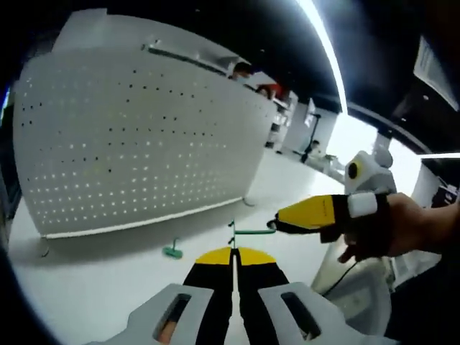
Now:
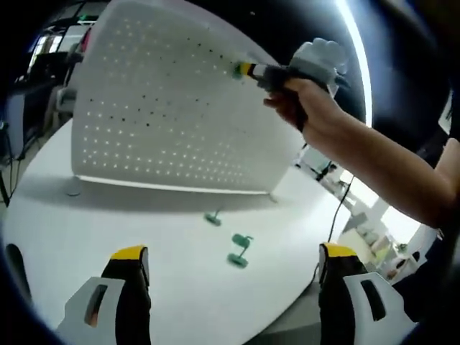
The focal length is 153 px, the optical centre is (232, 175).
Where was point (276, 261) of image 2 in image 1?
hidden
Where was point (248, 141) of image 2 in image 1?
[191, 153]
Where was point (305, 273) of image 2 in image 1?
hidden
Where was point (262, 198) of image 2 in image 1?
[237, 205]
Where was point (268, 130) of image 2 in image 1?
[213, 132]
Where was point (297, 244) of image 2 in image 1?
[283, 251]
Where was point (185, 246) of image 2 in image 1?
[145, 289]
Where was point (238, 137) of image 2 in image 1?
[177, 152]
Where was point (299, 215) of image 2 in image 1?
hidden
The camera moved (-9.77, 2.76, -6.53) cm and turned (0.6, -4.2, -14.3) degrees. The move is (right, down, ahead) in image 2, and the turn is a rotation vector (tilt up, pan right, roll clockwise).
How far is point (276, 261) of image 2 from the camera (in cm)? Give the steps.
In image 1: hidden, so can't triangulate
Depth by eye ≈ 32.7 cm
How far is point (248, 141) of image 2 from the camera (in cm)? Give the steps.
In image 1: (191, 153)
Lens distortion: small
With the camera's turn undone = (191, 153) rotated by (-0.6, 4.2, 14.3) degrees = (209, 147)
Disparity in x = 209 − 248 = -39 px
Pixels from centre = 209 − 232 = -23 px
Depth = (focal length × move right − pixels from centre × move ahead) ÷ disparity = (153 × (-9.77) − (-23) × (-6.53)) ÷ (-39) = (-1494.81 − 150.19) ÷ (-39) = -1645 ÷ (-39) = 42.2 cm
